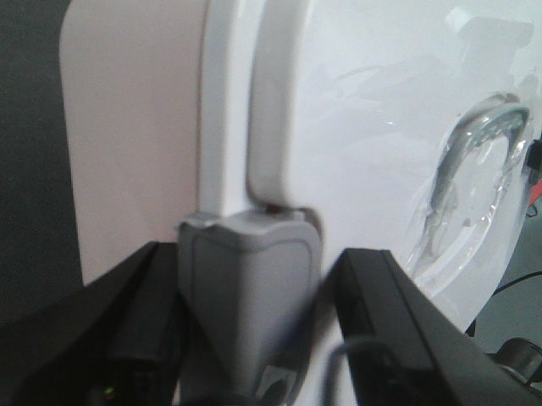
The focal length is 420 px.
(1) Which one is closer up, the glossy white lid @ (356, 127) or the grey latch @ (246, 280)?
Solution: The grey latch
(2) What's the distance from my viewpoint to point (71, 139)? Round it.
Solution: Roughly 12cm
(3) Give me the depth of point (193, 204). Round it.
Solution: Roughly 9cm
(4) Work out how far point (222, 67) is from the camera's viewpoint. Round it.
Solution: Roughly 8cm
(5) The grey latch @ (246, 280) from the glossy white lid @ (356, 127), distance? Round it.
Solution: Roughly 5cm
